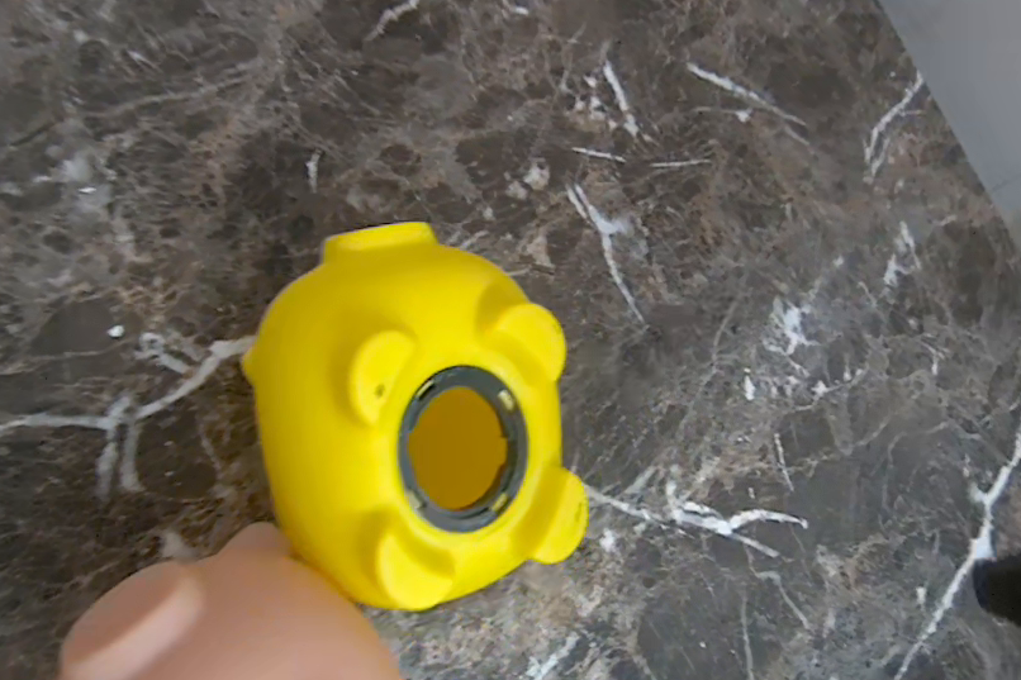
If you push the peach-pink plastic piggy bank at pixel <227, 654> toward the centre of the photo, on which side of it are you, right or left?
left
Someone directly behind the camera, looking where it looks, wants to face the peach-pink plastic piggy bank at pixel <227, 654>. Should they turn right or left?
left
